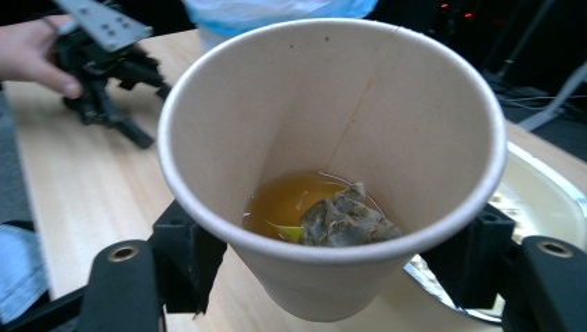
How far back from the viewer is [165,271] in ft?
0.22

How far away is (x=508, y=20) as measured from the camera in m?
1.36

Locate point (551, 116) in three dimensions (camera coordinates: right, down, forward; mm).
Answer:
(1451, -274, 1674)

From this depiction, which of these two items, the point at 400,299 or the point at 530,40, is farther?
the point at 530,40

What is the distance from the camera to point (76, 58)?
1.028 feet

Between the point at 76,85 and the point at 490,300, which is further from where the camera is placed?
the point at 76,85

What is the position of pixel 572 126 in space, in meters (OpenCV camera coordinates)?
(1.573, -0.220, 1.683)

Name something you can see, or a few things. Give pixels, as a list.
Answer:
- beige paper cup (332,166)
- soggy tea bag (344,220)

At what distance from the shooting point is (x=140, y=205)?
304 mm

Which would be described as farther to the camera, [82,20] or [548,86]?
[548,86]

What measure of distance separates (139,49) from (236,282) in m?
0.30

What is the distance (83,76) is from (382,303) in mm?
372

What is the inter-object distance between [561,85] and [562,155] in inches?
74.59

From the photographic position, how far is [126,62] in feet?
1.15

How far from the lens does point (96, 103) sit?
12.75 inches

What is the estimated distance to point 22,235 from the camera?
321 millimetres

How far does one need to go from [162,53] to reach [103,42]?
0.777ft

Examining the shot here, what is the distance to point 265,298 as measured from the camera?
0.25 m
